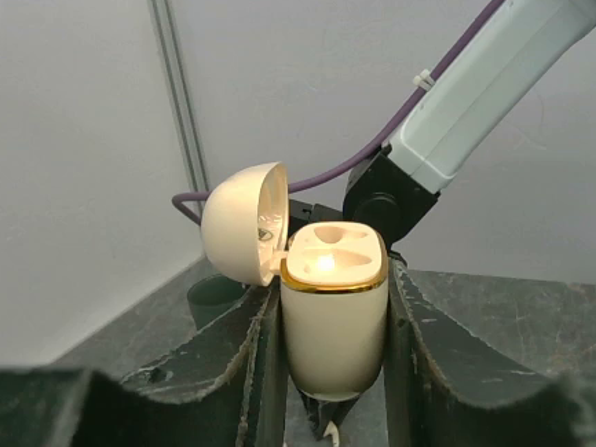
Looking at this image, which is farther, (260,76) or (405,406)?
(260,76)

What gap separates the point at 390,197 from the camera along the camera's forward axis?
397 mm

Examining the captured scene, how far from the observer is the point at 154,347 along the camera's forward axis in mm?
760

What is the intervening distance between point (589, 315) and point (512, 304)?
0.316 feet

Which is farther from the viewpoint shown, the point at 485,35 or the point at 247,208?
the point at 485,35

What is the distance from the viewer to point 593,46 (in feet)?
2.136

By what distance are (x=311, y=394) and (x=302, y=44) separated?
2.613 feet

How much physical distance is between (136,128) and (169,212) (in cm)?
16.4

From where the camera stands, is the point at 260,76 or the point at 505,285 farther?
the point at 260,76

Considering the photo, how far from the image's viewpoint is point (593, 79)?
66.6 centimetres

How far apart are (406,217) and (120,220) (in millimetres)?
619

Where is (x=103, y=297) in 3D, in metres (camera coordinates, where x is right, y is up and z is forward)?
(-0.304, -0.117, 0.882)

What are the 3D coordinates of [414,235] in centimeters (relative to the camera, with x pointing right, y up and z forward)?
(19.2, -2.0, 87.5)

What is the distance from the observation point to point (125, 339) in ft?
2.604

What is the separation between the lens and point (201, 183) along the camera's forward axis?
1039mm

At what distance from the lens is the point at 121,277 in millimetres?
912

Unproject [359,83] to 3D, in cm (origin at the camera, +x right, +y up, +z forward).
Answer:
(9.6, 21.7, 82.2)

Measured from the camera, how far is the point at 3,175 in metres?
0.733

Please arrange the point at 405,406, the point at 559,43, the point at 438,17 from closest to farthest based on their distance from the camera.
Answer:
the point at 405,406 < the point at 559,43 < the point at 438,17

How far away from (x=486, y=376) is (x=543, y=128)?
2.404ft

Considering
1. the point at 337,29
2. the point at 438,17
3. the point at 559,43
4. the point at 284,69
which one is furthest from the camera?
the point at 284,69

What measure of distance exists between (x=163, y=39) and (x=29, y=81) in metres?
0.263

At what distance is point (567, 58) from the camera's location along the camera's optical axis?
0.671 m
